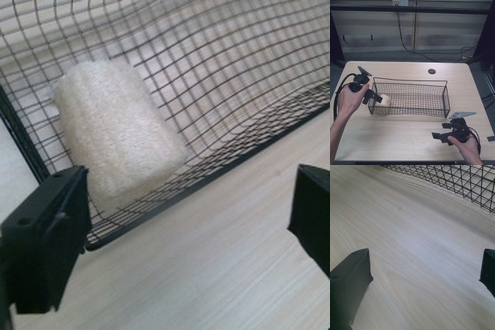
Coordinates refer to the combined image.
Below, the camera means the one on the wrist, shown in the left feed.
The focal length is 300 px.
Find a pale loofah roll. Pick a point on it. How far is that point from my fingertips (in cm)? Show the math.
Where the fingertips would meet: at (187, 184), depth ≈ 11.4 cm
Pale loofah roll: at (116, 137), depth ≈ 16.2 cm
Forward = object depth − fingertip depth = 16.2 − 11.4 = 4.8 cm
Right of the fingertips ≈ -3.5 cm
Down from the fingertips ≈ -2.2 cm
Straight-line distance = √(forward² + right² + down²) = √(4.8² + (-3.5)² + (-2.2)²) = 6.3 cm
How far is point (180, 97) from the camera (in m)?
0.253
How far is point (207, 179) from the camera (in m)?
0.158
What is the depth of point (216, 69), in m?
0.268
